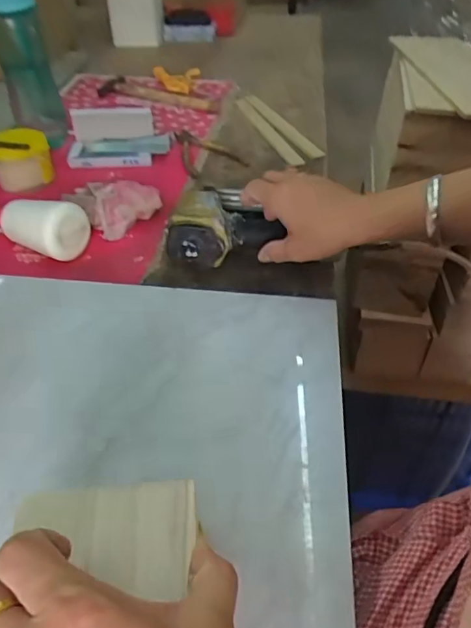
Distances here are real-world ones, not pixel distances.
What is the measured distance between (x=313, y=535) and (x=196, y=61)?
1228mm

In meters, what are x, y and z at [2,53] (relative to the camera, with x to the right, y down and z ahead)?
(-0.333, -0.372, 0.712)

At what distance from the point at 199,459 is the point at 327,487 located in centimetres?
9.8

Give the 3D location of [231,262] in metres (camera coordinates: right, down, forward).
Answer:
(-0.005, -0.057, 0.547)

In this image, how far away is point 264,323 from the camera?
486 mm

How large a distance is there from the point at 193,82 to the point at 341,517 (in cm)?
89.0

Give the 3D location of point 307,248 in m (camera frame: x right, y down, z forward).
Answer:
(0.067, -0.061, 0.459)

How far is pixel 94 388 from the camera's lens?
427 millimetres

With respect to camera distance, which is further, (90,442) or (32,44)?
(32,44)

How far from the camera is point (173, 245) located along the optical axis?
20.96 inches

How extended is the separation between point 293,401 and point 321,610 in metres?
0.158

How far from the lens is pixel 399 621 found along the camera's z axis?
0.996 feet

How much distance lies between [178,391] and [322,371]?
0.128 m

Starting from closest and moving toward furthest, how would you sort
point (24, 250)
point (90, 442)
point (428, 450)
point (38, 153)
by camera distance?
point (90, 442), point (24, 250), point (38, 153), point (428, 450)

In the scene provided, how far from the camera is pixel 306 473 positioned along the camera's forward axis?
36.8 cm

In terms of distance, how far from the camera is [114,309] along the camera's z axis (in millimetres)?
500

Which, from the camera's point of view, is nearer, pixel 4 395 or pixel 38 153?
pixel 4 395

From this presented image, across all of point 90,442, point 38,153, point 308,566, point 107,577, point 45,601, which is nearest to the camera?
point 45,601

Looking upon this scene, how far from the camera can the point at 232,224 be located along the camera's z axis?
1.795ft

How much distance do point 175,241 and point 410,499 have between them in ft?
2.492

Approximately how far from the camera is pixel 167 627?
206mm

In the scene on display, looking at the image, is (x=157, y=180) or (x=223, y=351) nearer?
(x=223, y=351)

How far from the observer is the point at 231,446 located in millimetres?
388
